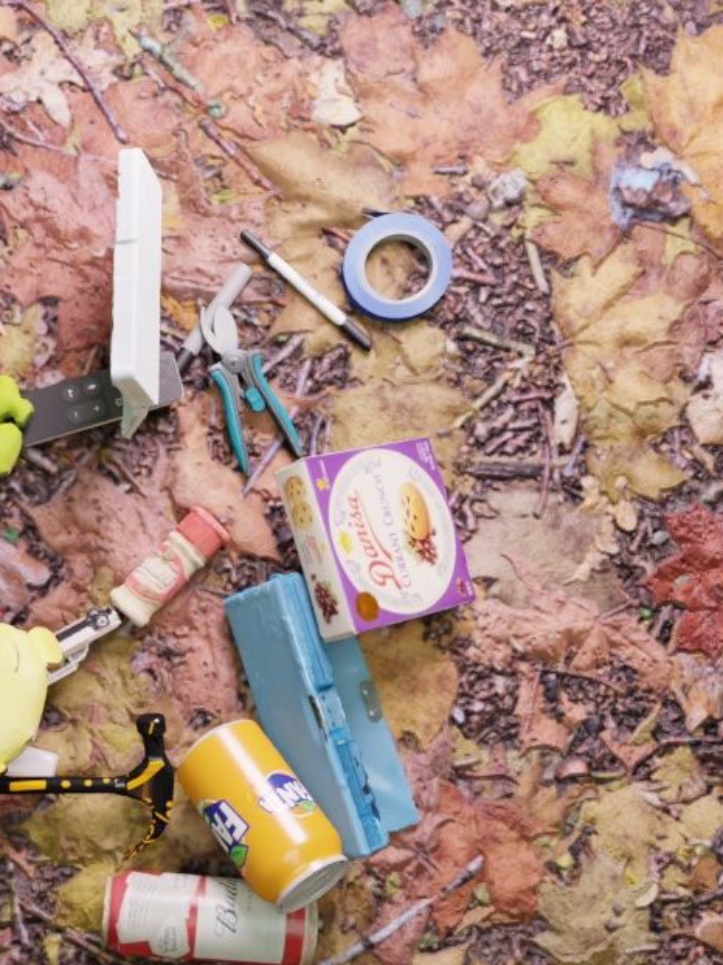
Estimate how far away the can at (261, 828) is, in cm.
112.0
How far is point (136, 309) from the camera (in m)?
1.113
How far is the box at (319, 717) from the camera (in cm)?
116.4
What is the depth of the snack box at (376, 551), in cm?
114.9
